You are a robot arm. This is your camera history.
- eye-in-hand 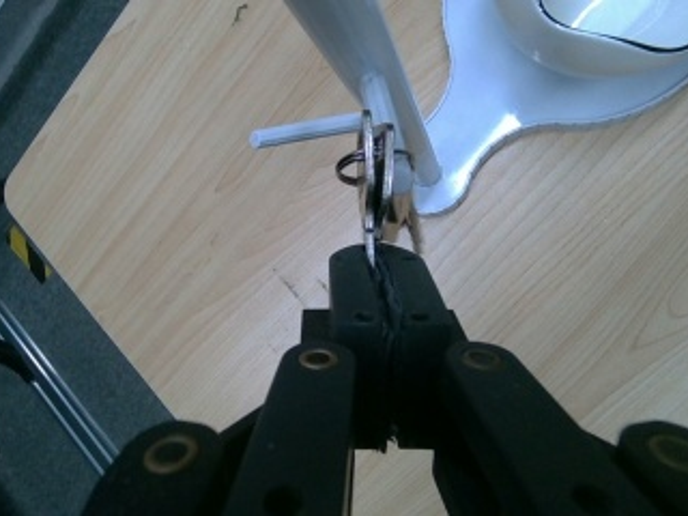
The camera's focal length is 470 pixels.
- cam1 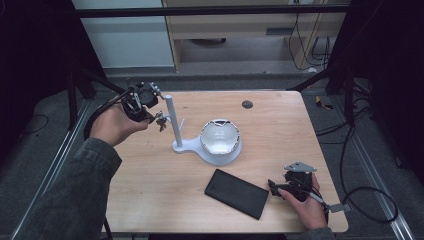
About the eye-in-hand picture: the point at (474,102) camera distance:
31.0 cm.
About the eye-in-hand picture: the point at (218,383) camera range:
36.9 cm.
